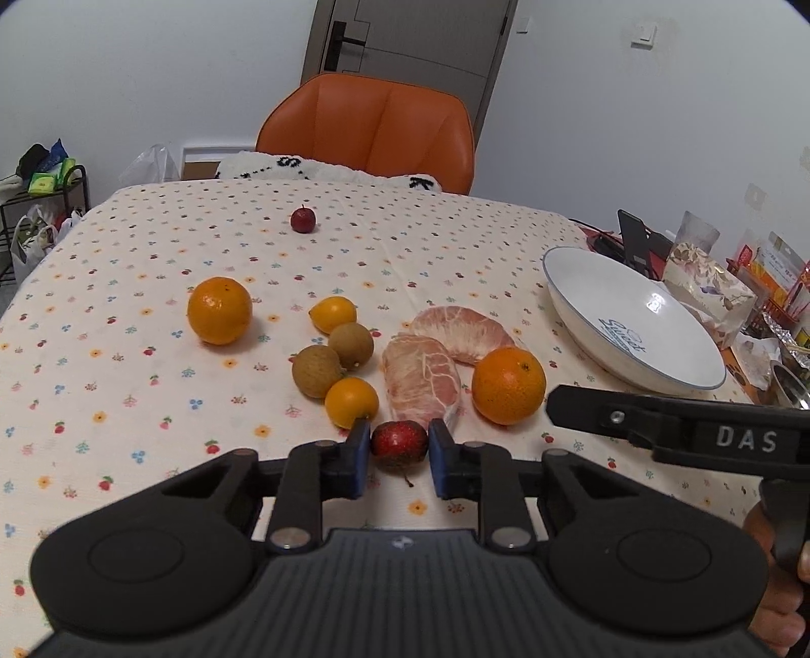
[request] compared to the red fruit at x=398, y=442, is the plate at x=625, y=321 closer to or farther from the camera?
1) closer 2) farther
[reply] 2)
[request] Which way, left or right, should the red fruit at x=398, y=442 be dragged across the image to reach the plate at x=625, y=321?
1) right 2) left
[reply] 1)
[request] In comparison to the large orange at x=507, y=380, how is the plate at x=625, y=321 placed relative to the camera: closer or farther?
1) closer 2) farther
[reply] 2)
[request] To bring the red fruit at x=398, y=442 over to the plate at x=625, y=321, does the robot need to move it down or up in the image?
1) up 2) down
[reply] 1)
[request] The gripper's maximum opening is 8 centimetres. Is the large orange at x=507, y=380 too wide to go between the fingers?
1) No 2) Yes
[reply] 1)
